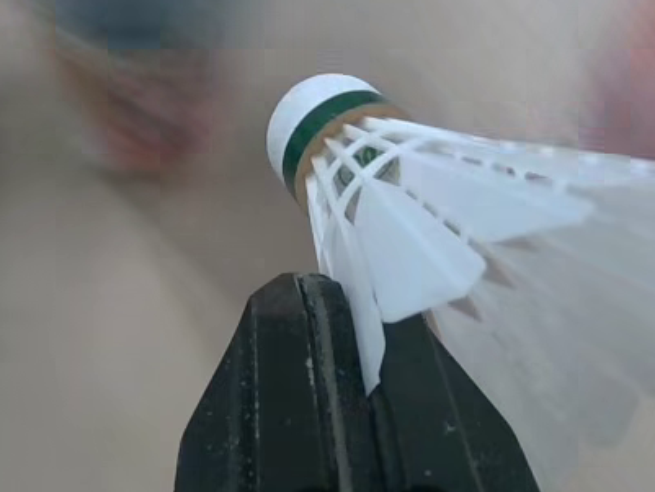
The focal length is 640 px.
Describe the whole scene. A black gripper holds a white shuttlecock with a green band around its base. The background is a blurry beige surface, with an indistinct bluish and reddish shape at the upper left and a reddish blur at the upper right.
How far back from the lens is the surface at (294,178)? (in mm) ~119 millimetres
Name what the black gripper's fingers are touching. A white shuttlecock.
I need the actual distance from the shuttlecock located at (445,224) to the surface at (451,187), not the on-screen one. (in mm) ~8 millimetres
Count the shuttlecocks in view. One.
Which has more distance from the camera: the surface at (291,161) or the surface at (170,131)? The surface at (170,131)
